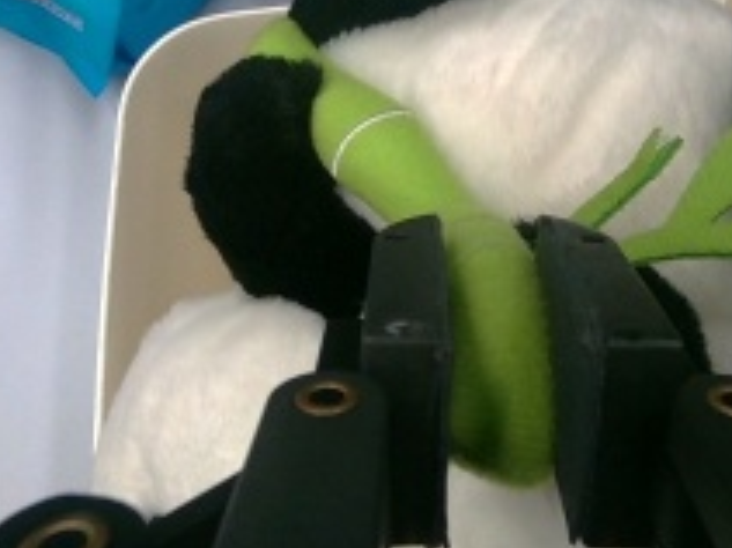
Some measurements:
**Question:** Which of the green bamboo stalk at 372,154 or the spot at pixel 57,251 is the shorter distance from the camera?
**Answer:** The green bamboo stalk at 372,154, by the look of it.

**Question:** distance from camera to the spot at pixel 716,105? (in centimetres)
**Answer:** Approximately 15 cm.

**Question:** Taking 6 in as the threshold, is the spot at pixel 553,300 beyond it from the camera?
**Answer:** No

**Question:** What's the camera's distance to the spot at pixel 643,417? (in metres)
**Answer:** Roughly 0.07 m from the viewpoint.

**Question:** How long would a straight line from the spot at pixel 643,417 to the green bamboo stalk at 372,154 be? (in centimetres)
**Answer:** Close to 9 cm.

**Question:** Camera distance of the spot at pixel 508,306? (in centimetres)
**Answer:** The depth is 9 cm.

